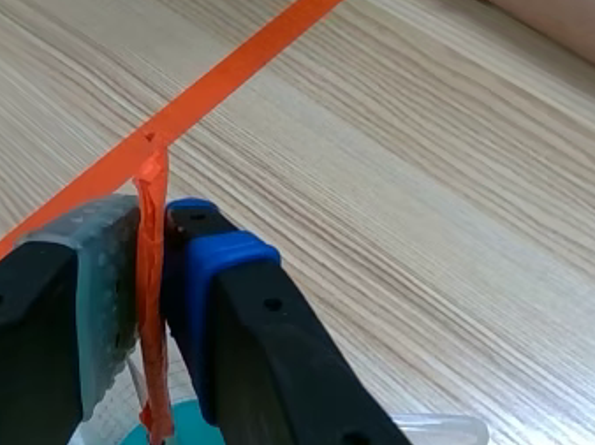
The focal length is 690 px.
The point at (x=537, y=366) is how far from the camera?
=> 30.0 centimeters.
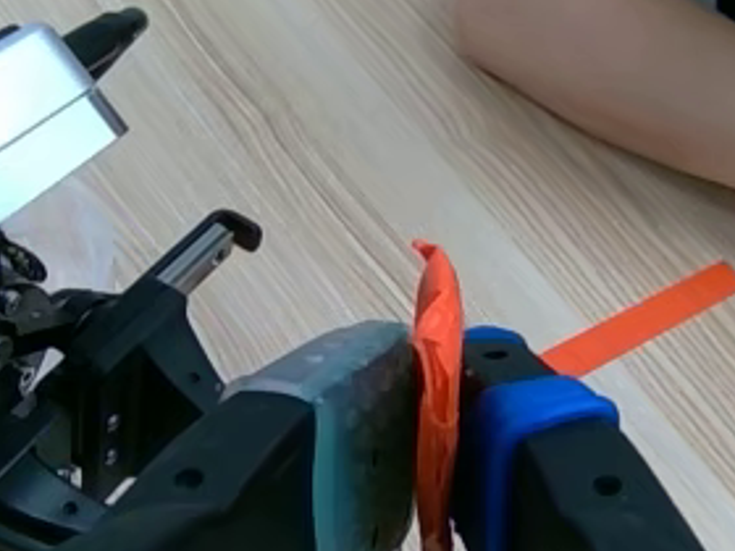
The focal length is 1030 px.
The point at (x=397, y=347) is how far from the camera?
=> 11.9 centimeters.
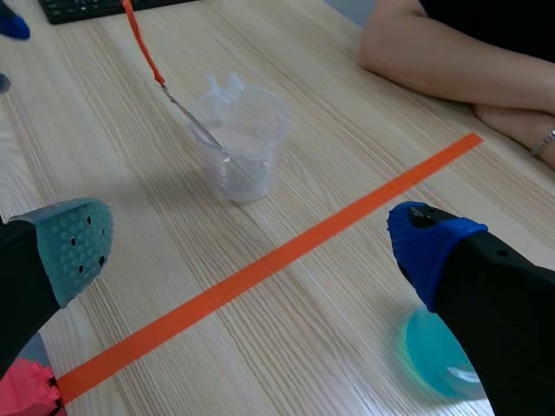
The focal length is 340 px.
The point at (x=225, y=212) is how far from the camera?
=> 35.2 centimeters.
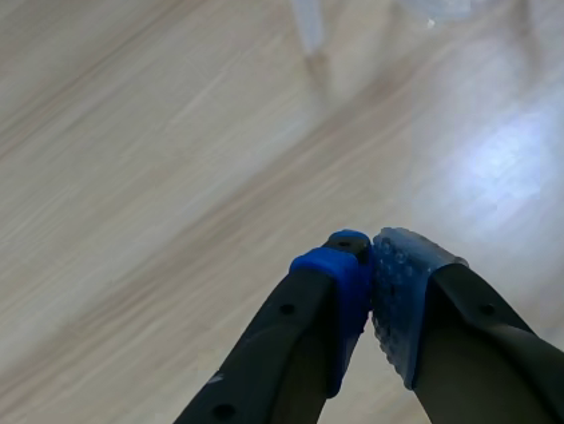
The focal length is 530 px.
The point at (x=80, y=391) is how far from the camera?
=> 27.7 centimeters.
